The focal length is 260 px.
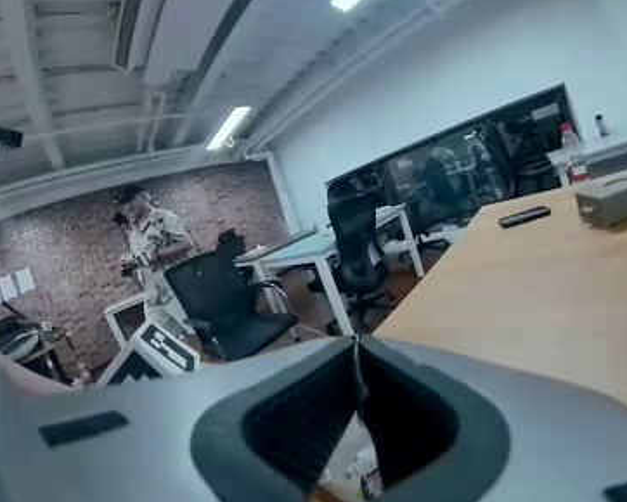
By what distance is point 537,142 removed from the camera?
1921 millimetres

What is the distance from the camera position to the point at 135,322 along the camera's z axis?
339.4 cm

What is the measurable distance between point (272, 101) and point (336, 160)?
1379mm

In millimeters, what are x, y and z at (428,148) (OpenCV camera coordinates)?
(1420, -1271, 2876)

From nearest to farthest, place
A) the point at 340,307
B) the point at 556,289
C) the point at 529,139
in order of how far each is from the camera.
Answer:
the point at 556,289 → the point at 340,307 → the point at 529,139

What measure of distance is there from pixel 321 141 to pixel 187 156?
2107 millimetres

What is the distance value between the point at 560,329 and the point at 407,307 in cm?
27.6

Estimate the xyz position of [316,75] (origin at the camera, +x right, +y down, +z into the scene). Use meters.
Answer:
(-0.027, -2.153, 2.804)

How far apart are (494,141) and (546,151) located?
885 millimetres

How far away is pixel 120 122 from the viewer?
2.377 metres

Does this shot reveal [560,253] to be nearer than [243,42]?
Yes

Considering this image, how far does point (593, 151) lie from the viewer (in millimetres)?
1026

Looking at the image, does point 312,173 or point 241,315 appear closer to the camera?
point 241,315

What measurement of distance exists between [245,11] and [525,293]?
7.938 feet

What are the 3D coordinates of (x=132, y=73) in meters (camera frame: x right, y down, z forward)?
(-1.915, -1.692, 2.077)

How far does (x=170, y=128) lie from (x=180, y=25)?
215.5 cm

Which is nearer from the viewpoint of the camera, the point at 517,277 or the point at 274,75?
the point at 517,277

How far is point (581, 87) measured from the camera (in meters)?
1.315

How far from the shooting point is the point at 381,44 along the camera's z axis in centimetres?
206.4

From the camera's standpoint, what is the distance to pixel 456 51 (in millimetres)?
2023

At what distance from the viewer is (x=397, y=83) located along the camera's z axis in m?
2.678

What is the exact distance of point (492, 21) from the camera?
1606 mm

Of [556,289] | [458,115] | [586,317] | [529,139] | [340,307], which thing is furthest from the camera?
[458,115]
